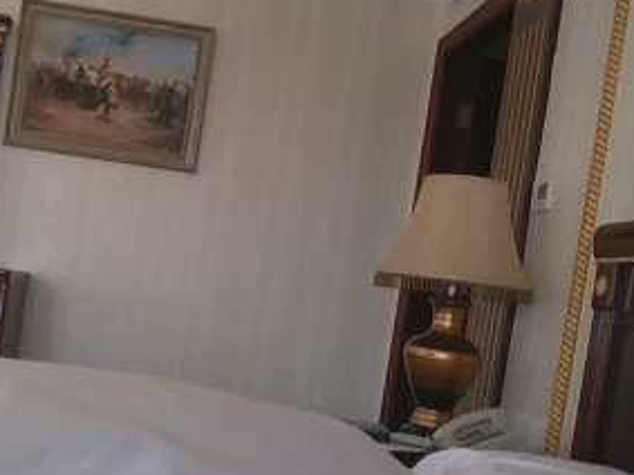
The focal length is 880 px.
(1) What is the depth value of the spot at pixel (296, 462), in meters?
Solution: Approximately 0.672 m.
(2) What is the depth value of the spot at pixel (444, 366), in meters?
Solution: Approximately 2.405 m.
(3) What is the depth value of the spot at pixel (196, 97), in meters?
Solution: Approximately 3.650 m.
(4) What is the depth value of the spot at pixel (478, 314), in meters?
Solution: Approximately 2.834 m.
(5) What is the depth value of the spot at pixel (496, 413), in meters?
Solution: Approximately 2.233 m.
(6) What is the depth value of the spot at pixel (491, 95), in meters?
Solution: Approximately 3.591 m.
